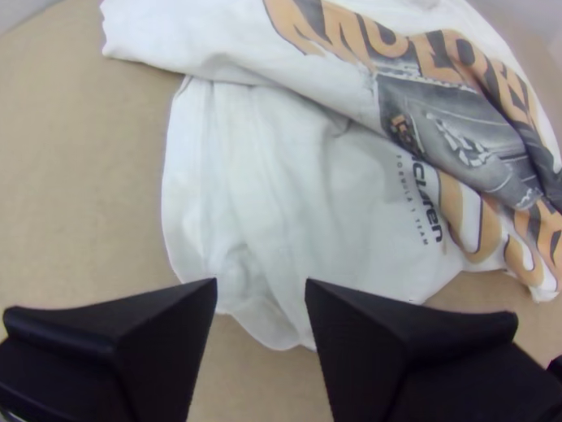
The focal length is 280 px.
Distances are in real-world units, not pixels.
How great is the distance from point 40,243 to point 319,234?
8.59 inches

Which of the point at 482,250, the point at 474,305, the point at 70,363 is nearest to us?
the point at 70,363

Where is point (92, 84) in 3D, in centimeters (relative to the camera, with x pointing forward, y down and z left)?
(19.8, -11.9, 17.3)

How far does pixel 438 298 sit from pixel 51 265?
1.004 feet

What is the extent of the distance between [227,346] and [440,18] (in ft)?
1.41

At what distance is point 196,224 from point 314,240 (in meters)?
0.08

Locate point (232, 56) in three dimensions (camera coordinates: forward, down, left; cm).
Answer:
(16.9, -10.6, 3.1)

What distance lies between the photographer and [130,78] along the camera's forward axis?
203 millimetres

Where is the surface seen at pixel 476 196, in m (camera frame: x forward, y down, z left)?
(0.159, -0.010, -0.135)

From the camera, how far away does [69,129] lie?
18.6 cm

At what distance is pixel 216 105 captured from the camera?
19.7 cm

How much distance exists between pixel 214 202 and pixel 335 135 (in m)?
0.10

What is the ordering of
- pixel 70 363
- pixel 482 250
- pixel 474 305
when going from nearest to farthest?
pixel 70 363 → pixel 482 250 → pixel 474 305

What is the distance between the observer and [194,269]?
175 mm

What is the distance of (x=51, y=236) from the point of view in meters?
0.17

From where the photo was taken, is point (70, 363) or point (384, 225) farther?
point (384, 225)

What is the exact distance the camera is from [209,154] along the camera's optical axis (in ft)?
0.62

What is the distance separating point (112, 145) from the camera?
0.615 ft

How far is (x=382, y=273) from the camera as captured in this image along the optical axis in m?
0.17

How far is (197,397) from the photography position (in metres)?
0.15

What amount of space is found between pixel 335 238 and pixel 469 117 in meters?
0.17

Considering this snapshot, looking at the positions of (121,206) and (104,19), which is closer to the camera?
(121,206)

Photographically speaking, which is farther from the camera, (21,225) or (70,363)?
(21,225)
